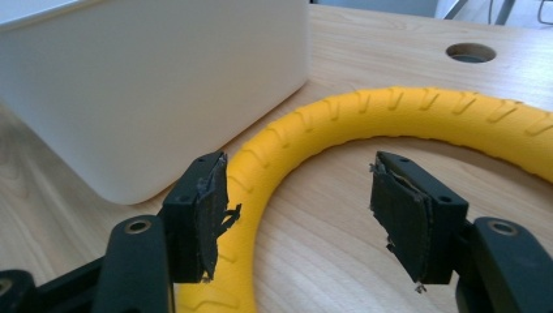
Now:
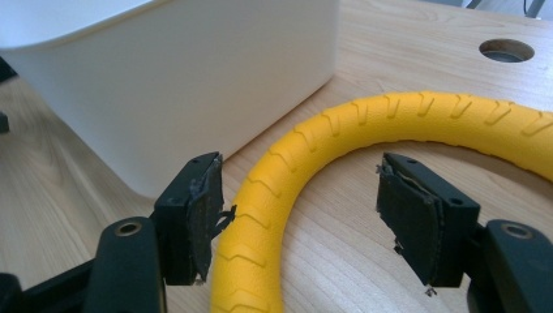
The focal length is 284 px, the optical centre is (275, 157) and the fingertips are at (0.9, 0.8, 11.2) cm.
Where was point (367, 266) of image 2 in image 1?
[344, 261]
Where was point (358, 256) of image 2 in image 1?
[335, 251]
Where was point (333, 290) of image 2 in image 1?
[310, 287]
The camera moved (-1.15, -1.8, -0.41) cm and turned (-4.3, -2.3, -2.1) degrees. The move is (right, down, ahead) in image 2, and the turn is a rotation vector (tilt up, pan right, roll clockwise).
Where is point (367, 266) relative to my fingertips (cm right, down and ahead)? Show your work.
In image 1: (344, 261)
Lens distortion: small
Without the rotation = (344, 261) rotated by (4.3, 2.3, 2.1) degrees = (351, 241)
Parallax in y = 241 − 266 = -25 px
Pixels from centre = 241 − 157 = 84 px
Depth = (focal length × move down − pixels from centre × move ahead) / parallax = (284 × (-1.8) − 84 × (-0.41)) / (-25) = (-511.2 − (-34.44)) / (-25) = -476.76 / (-25) = 19.1 cm
Right of the camera = (x − centre x) × depth / focal length = (367 − 275) × 19.1 / 284 = 6.2 cm
Down from the camera = (y − centre y) × depth / focal length = (266 − 157) × 19.1 / 284 = 7.3 cm
From the fingertips = (right, down, depth) − fingertips = (6.2, 7.3, 19.1) − (0.9, 0.8, 11.2) = (5.3, 6.5, 7.9) cm
If I closed now, would that point be between the fingertips? no
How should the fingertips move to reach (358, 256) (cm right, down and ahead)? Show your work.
In image 1: (335, 251)
Lens distortion: small
Without the rotation = (335, 251) rotated by (4.3, 2.3, 2.1) degrees = (342, 231)
Parallax in y = 231 − 256 = -25 px
Pixels from centre = 231 − 157 = 74 px
Depth = (focal length × move down − pixels from centre × move ahead) / parallax = (284 × (-1.8) − 74 × (-0.41)) / (-25) = (-511.2 − (-30.34)) / (-25) = -480.86 / (-25) = 19.2 cm
Right of the camera = (x − centre x) × depth / focal length = (358 − 275) × 19.2 / 284 = 5.6 cm
Down from the camera = (y − centre y) × depth / focal length = (256 − 157) × 19.2 / 284 = 6.7 cm
From the fingertips = (right, down, depth) − fingertips = (5.6, 6.7, 19.2) − (0.9, 0.8, 11.2) = (4.7, 5.9, 8.0) cm
If I closed now, would that point be between the fingertips? no
